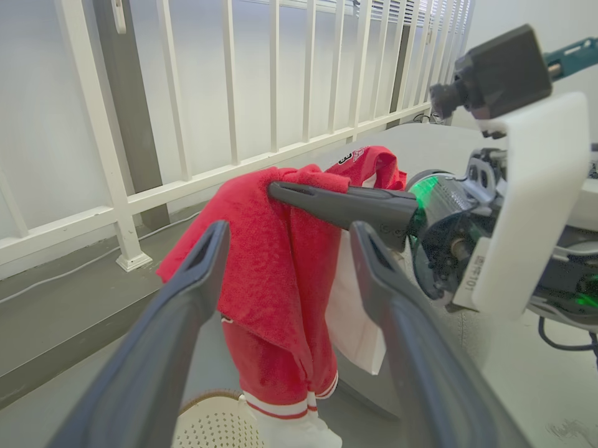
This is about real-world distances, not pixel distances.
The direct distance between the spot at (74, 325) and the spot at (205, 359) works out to 0.295 m.
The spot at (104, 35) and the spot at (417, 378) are 0.992 m apart.
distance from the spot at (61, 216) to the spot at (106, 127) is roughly 0.378 m
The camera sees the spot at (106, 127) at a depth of 0.635 m.
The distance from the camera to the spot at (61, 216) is 0.828 m.
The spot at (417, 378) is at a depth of 0.064 m.
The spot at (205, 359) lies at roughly 0.664 m from the camera.
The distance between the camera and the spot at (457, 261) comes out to 0.157 m.
